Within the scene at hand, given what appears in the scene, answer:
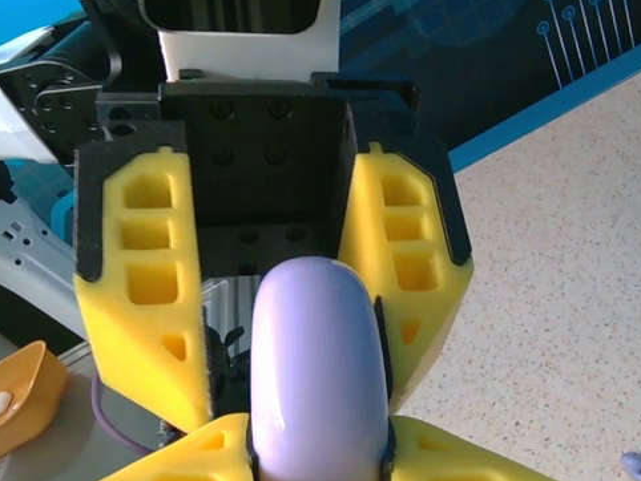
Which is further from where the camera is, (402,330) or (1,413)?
(1,413)

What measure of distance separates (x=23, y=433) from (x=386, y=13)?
79.4cm

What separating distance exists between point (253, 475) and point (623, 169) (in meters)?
0.62

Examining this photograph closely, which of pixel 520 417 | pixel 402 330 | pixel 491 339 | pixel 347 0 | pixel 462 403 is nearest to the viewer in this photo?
pixel 402 330

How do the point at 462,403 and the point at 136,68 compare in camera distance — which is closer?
the point at 136,68

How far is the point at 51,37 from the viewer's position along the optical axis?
10.73 inches

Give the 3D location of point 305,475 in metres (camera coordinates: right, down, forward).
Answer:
(-0.002, 0.030, 0.066)

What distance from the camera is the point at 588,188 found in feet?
1.92

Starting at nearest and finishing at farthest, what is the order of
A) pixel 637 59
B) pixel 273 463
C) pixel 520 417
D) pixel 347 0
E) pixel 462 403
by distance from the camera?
pixel 273 463 < pixel 520 417 < pixel 462 403 < pixel 347 0 < pixel 637 59

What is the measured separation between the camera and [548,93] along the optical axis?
773mm

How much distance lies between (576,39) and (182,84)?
2.469 ft

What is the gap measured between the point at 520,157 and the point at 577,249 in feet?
0.64

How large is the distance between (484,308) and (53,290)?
1.346 ft

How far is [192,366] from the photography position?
102mm

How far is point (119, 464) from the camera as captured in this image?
646mm

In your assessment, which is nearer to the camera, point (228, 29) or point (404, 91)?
point (228, 29)

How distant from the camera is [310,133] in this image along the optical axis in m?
0.15

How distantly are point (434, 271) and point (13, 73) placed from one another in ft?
0.78

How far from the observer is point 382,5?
0.68 m

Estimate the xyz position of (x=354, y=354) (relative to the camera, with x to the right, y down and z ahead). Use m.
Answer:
(0.005, 0.016, 0.072)

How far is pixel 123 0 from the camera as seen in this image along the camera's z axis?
0.19 m

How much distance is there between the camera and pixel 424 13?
2.270 ft

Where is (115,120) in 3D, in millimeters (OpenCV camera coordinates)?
(-56, -33, 141)
